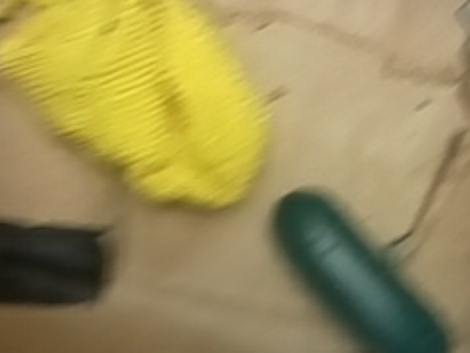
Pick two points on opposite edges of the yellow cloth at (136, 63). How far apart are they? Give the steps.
True size ≈ 4.8 cm
Opposite edges: (66, 134), (194, 6)
Apparent size = √((194 - 66)² + (134 - 6)²) = 181 px
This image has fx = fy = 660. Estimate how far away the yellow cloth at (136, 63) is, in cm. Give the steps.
Distance from the camera = focal length × true size / apparent size = 660 × 4.8 / 181 = 17.5 cm
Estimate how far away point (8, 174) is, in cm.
20.8
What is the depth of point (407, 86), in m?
0.211
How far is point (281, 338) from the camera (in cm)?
22.2
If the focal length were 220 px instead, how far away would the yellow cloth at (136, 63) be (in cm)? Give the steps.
Distance from the camera = focal length × true size / apparent size = 220 × 4.8 / 181 = 5.8 cm
